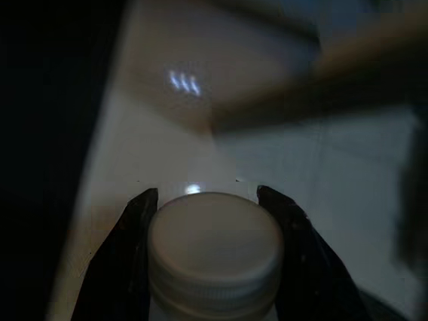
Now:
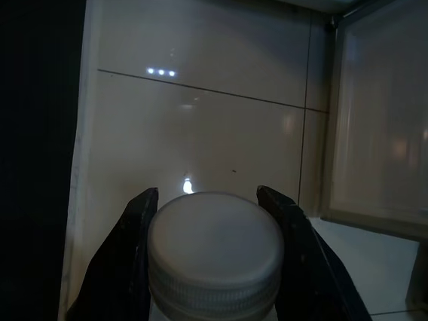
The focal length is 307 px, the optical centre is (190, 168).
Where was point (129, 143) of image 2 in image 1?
[138, 147]
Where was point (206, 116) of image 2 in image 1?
[218, 130]
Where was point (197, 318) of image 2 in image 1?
on the gripper
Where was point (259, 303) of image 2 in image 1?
on the gripper
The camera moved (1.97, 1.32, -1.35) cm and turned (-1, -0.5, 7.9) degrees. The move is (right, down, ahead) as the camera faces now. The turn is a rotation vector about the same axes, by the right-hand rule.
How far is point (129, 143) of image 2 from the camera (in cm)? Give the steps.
Match in image 1: (138, 147)
Lens distortion: small
Without the rotation = (138, 147) rotated by (1, 0.5, -7.9) degrees = (138, 149)
Parallax in x = 138 - 129 = 9 px, too small to triangulate
Depth by eye ≈ 66.8 cm
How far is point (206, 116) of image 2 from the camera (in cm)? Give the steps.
Match in image 1: (218, 130)
Lens distortion: small
Without the rotation = (218, 130) rotated by (1, 0.5, -7.9) degrees = (215, 121)
Parallax in x = 215 - 206 = 9 px, too small to triangulate
Depth by eye ≈ 74.3 cm
